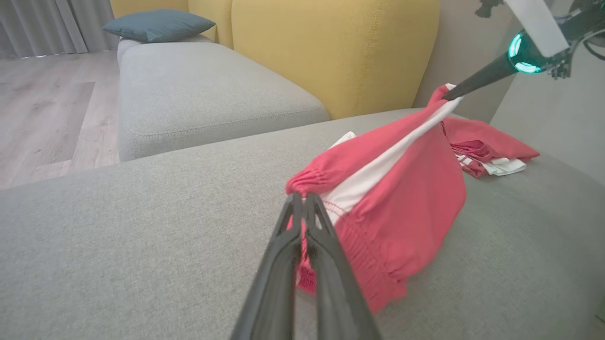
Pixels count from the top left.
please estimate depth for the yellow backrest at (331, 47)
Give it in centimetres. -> It's 70.0 cm away.
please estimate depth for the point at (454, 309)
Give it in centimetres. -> It's 20.7 cm away.
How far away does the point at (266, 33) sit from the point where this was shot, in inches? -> 40.1 in.
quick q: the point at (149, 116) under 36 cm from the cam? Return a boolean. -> false
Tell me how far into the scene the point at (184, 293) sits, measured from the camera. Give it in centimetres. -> 19.3 cm or so.
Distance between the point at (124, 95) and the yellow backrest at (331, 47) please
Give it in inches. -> I get 24.7 in.
